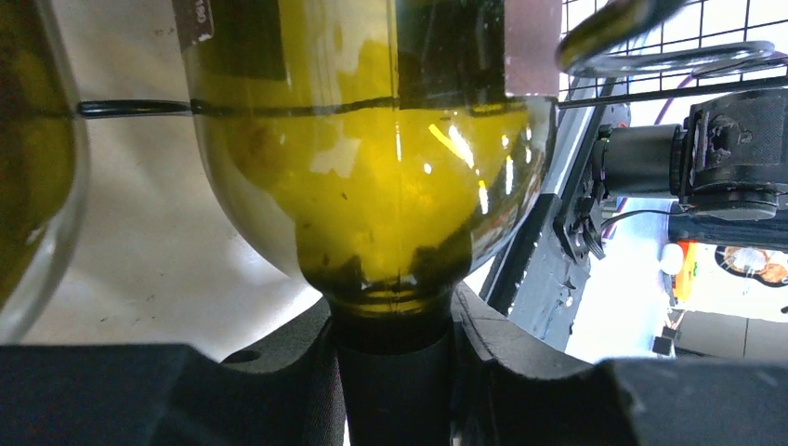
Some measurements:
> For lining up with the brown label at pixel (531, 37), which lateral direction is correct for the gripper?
Right
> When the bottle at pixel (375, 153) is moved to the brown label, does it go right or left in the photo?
Right
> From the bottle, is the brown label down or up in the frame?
Up
